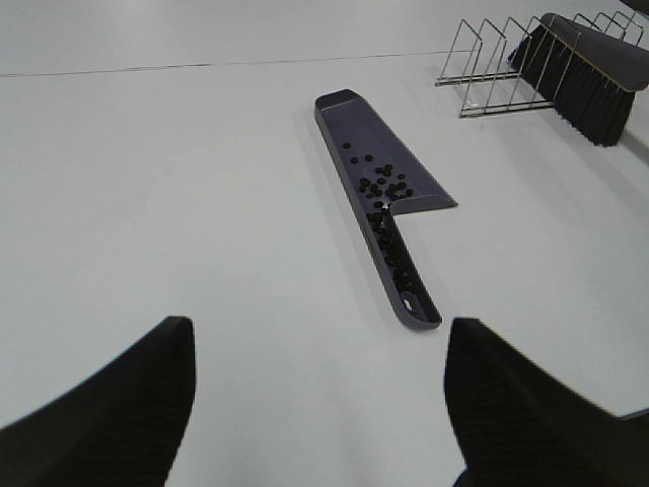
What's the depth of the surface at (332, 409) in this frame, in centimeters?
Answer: 36.9 centimeters
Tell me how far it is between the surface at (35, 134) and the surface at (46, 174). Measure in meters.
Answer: 0.065 meters
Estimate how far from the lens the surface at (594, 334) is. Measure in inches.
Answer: 16.8 inches
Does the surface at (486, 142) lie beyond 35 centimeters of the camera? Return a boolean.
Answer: true
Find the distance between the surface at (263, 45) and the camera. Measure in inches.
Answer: 26.8 inches
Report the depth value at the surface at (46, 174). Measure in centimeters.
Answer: 49.8 centimeters
